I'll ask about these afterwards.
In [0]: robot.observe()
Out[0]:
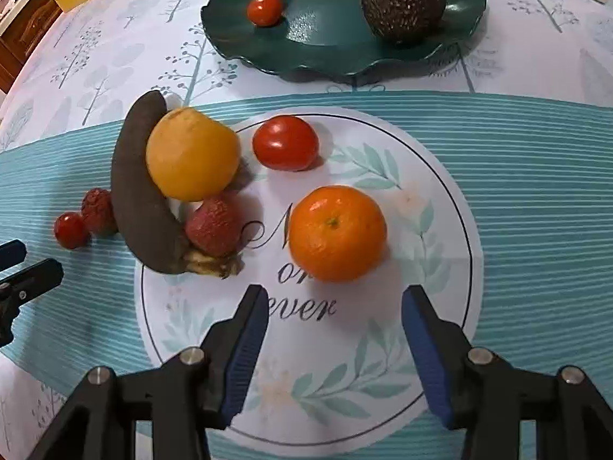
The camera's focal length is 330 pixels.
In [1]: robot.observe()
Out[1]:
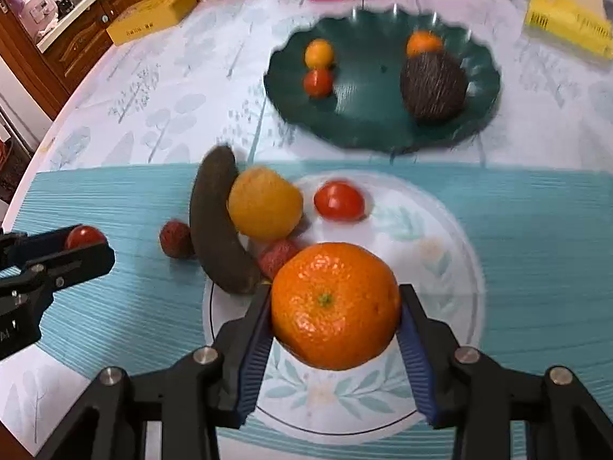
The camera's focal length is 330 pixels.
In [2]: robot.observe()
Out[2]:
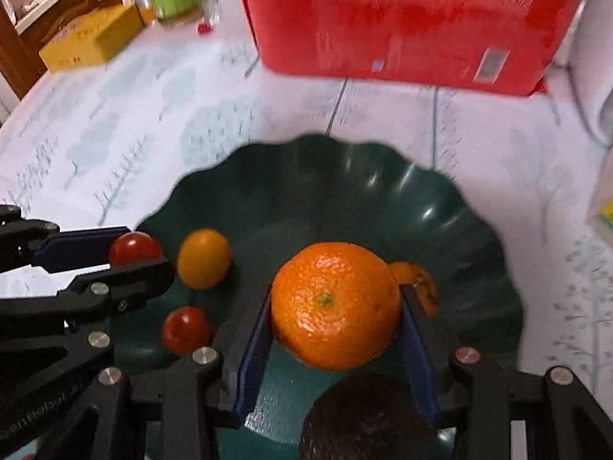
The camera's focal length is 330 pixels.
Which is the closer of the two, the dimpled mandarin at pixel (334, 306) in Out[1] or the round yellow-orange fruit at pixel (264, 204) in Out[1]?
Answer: dimpled mandarin
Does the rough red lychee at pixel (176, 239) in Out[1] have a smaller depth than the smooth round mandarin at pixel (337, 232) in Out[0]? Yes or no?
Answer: no
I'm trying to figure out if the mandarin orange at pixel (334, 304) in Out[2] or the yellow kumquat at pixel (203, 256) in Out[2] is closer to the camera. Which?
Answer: mandarin orange
